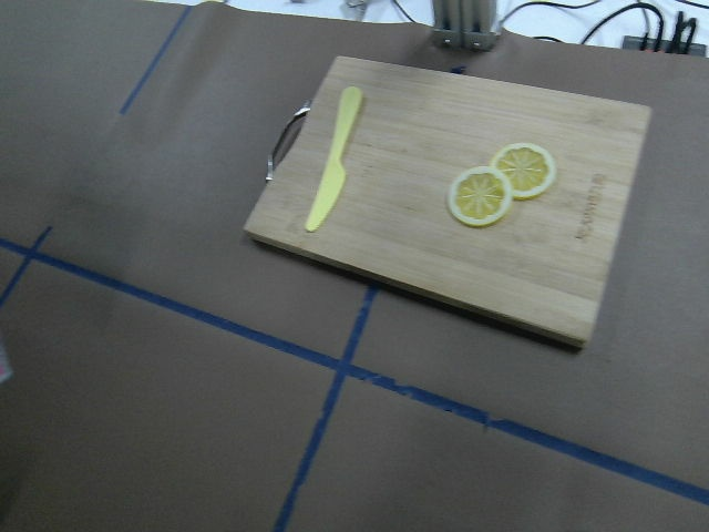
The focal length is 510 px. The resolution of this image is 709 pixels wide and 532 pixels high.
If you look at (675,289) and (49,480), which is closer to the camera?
(675,289)

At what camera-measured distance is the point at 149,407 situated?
472mm

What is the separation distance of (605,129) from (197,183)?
1.381ft

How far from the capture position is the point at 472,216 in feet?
1.507

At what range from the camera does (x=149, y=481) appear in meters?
0.442

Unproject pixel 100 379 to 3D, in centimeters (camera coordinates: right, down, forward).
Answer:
(-24.8, 11.2, 49.6)

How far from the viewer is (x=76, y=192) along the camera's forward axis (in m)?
0.612

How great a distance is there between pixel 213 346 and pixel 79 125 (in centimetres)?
38.4

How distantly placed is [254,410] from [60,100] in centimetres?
53.0

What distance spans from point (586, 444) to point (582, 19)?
462 mm

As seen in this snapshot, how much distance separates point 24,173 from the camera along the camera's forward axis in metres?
0.647

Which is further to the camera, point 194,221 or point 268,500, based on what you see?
point 194,221

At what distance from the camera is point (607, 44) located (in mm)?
549

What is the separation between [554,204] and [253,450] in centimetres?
33.6

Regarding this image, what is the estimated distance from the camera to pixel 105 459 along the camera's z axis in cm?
46.0

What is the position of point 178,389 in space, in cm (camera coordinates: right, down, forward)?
(-16.3, 11.6, 47.3)

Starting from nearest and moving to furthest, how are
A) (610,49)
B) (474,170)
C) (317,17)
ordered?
(474,170), (610,49), (317,17)

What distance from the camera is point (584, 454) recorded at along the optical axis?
37.8 centimetres

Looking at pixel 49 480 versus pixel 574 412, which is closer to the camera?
pixel 574 412

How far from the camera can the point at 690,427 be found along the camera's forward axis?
37.0cm

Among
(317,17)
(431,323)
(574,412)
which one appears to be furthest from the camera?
(317,17)

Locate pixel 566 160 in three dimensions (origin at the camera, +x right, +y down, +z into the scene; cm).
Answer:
(19.1, -9.5, 46.5)

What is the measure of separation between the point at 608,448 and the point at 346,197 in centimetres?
30.7
